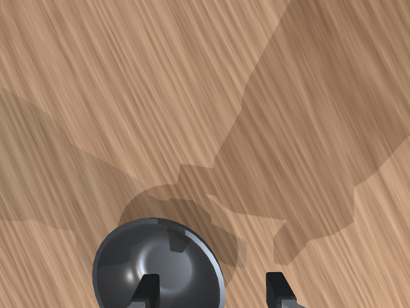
Is the pointing axis of your fingers within 0.02 metres of the bowl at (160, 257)?
A. Yes
B. No
Answer: B
From the fingertips, how far forward (along the gripper axis) is the bowl?
A. 0.053 metres
B. 0.022 metres
C. 0.034 metres
D. 0.083 metres
Answer: C
